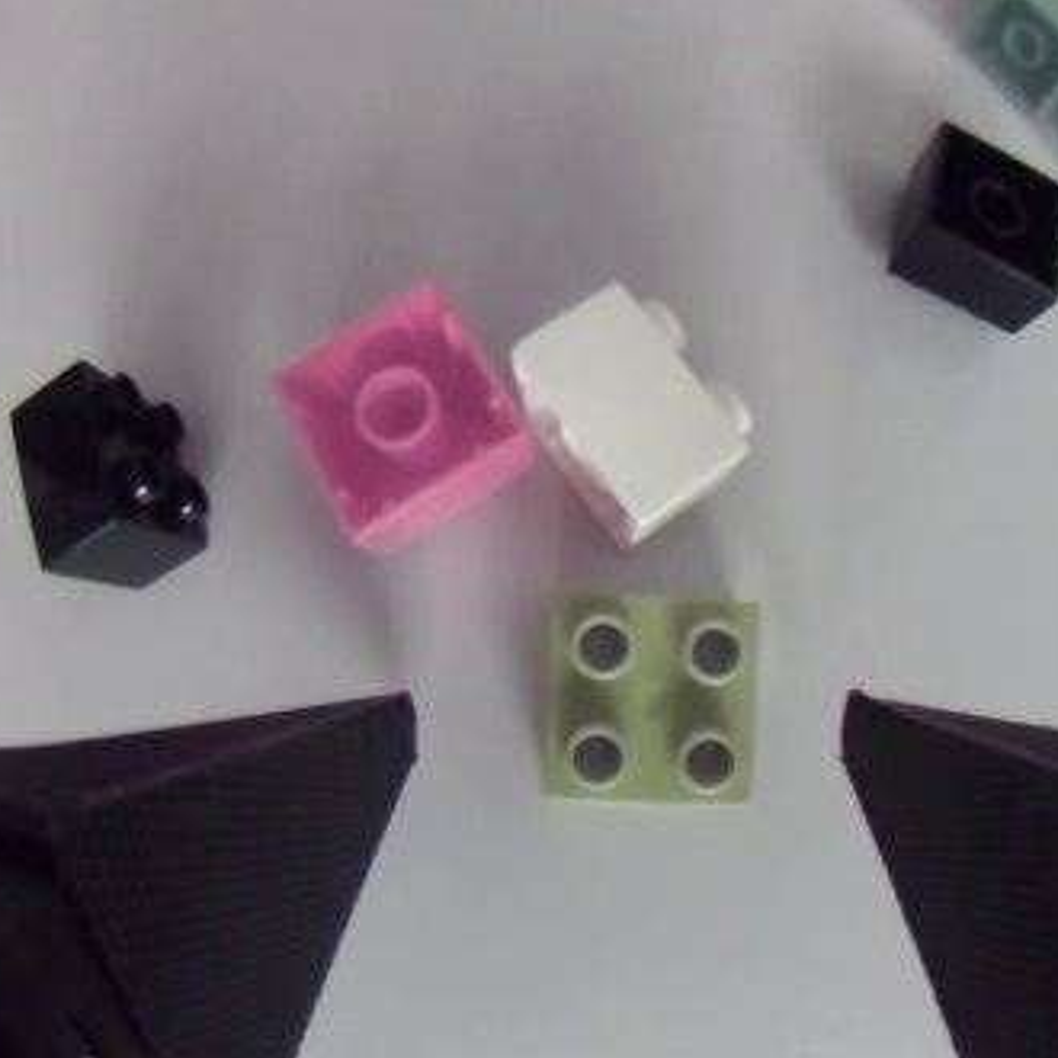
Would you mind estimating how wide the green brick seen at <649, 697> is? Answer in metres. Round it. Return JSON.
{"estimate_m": 0.03}
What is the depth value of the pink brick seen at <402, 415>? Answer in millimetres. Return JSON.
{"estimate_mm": 110}
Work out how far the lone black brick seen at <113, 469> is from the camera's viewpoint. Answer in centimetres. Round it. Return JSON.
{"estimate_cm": 9}
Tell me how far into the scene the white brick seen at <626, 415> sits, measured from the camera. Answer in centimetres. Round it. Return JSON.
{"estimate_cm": 10}
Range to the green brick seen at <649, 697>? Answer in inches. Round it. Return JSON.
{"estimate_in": 4}
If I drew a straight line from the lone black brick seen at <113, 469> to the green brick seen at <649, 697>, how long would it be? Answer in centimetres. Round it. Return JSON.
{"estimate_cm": 9}
